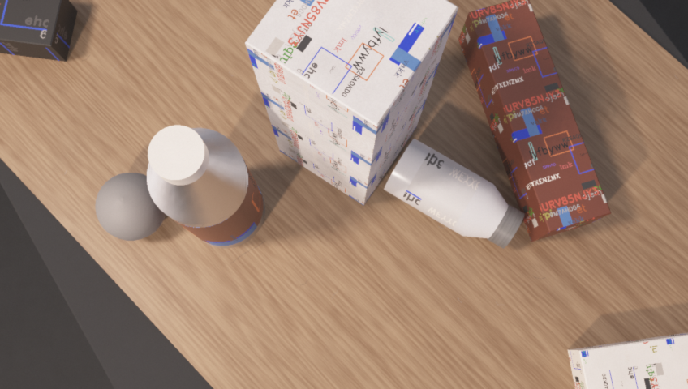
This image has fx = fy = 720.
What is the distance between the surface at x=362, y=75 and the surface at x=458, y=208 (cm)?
18.7
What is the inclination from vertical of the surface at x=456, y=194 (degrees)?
80
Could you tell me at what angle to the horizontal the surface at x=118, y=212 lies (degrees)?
22
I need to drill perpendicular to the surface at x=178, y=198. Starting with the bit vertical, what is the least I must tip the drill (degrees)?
64
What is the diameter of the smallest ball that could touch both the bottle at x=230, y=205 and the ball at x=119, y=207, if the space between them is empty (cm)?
1.1
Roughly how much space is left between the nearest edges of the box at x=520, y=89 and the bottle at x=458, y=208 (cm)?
0.5
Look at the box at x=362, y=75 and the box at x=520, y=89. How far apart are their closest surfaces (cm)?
5.5
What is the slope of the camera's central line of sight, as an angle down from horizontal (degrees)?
79
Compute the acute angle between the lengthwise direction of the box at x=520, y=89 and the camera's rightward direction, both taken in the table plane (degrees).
73
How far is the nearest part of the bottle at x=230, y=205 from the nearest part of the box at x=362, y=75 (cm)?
3.2
